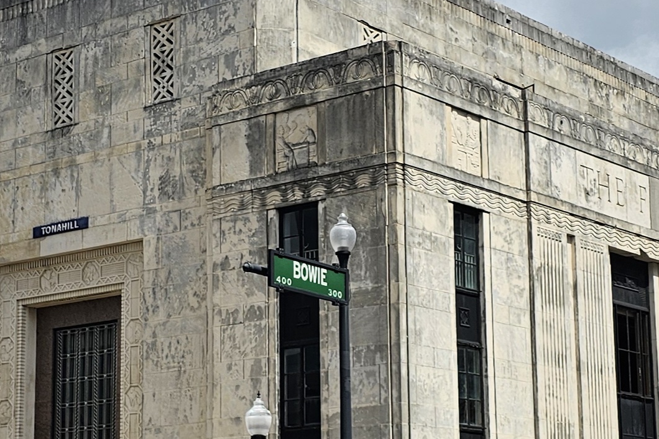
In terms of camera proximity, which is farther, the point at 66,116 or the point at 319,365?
the point at 66,116

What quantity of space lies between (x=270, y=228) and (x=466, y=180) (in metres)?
3.72

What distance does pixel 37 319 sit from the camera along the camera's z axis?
31672 mm

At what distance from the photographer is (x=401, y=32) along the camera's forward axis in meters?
31.3

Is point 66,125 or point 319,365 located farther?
point 66,125

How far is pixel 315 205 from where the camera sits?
87.9 feet

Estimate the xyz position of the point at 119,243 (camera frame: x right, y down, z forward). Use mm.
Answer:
(-4263, 496, 29894)

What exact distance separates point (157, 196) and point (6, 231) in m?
4.26

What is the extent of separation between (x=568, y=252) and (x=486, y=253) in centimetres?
284

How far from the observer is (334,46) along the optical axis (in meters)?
29.9

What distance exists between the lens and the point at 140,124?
98.7ft

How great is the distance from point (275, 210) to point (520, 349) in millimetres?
5335

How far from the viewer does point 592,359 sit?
29308 mm

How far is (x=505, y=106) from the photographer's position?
28.5 metres

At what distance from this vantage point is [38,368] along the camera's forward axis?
31.4 m

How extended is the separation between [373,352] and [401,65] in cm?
514

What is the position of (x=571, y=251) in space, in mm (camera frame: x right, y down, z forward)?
(4868, 636, 29431)

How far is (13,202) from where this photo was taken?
31.8m

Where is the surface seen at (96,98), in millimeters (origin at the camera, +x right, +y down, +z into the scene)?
(-4868, -2516, 31035)

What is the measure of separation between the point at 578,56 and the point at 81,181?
12.5 m
